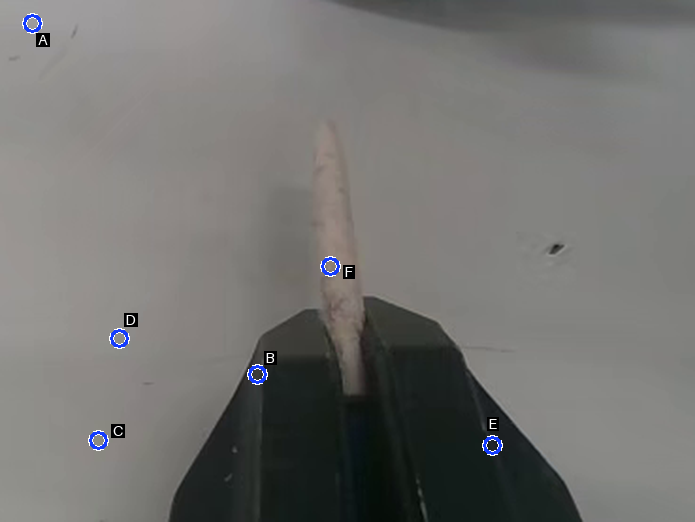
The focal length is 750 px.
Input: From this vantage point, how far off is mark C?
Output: About 10.1 centimeters.
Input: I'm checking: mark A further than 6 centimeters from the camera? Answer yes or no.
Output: Yes.
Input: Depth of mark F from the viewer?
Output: About 10.0 centimeters.
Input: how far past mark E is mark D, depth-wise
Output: About 4.2 centimeters.
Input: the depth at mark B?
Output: About 7.6 centimeters.
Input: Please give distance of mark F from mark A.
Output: About 8.6 centimeters.
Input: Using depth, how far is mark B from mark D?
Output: About 4.2 centimeters.
